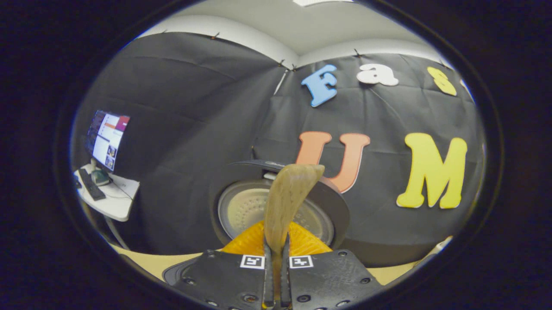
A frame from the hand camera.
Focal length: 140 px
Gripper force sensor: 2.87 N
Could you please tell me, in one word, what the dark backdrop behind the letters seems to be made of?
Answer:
Fabric
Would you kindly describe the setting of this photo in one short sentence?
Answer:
It is an indoor space with black sheets hung up as a backdrop.
Does the spot at pixel (334, 154) lie farther from the camera than the spot at (241, 206)?
Answer:
Yes
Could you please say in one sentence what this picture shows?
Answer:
A gripper holds a pale brown, curved object in front of a black backdrop with colourful letters on it, while a screen stands on a white desk to the left.
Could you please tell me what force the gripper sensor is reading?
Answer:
2.87 N
